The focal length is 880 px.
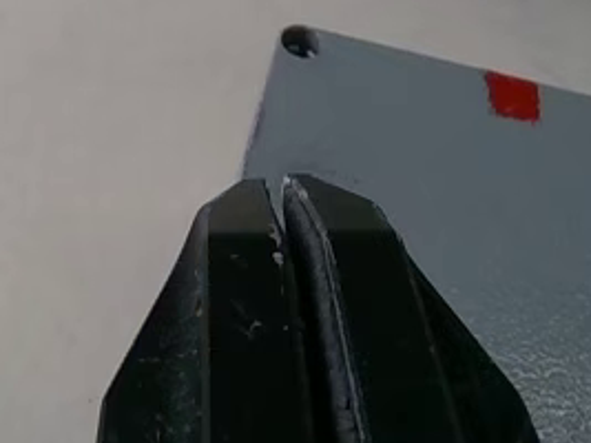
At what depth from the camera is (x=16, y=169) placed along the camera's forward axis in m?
0.196

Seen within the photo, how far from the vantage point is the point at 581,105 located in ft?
0.521

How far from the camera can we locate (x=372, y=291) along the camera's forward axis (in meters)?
0.072

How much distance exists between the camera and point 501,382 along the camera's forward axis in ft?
0.230

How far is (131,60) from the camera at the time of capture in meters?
0.219

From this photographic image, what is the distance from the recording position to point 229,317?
2.71 inches

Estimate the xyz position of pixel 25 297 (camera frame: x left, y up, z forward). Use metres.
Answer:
(0.056, -0.016, 0.180)

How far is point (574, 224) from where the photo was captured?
0.462 ft

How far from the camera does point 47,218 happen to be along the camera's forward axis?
0.191 meters

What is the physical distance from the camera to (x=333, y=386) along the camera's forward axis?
6.6 cm

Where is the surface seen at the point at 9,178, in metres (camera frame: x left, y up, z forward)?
(0.065, 0.010, 0.194)
